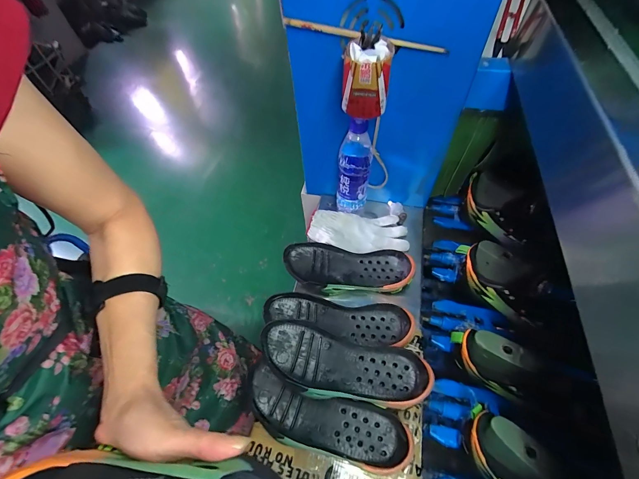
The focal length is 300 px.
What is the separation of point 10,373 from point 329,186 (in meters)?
0.574

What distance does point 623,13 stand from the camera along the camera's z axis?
12.25 inches

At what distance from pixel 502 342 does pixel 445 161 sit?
345 millimetres

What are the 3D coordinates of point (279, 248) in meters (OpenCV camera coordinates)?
(-0.196, 0.046, 1.477)

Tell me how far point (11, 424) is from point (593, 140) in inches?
30.28

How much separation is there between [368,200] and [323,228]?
150mm

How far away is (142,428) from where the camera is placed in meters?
0.217

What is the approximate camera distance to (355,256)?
57.5 centimetres

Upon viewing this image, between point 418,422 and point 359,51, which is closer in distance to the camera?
point 359,51

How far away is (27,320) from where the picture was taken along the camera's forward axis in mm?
230

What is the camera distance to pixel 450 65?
431 millimetres

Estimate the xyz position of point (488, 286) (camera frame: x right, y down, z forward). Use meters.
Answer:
(0.298, 0.083, 0.525)

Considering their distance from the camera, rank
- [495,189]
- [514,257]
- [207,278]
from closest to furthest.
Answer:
1. [514,257]
2. [495,189]
3. [207,278]

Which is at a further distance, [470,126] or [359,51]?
[470,126]

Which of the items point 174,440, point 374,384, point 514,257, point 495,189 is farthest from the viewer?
point 495,189

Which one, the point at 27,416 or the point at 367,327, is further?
the point at 367,327

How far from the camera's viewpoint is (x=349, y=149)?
1.812ft

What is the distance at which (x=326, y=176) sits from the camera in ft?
2.207

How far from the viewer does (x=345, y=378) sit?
0.433 meters

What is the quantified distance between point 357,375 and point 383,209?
0.388m

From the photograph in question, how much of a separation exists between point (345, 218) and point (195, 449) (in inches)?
19.14

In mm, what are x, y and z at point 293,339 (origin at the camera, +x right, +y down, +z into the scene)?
(-40, 155, 462)

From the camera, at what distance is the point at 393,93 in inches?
20.18
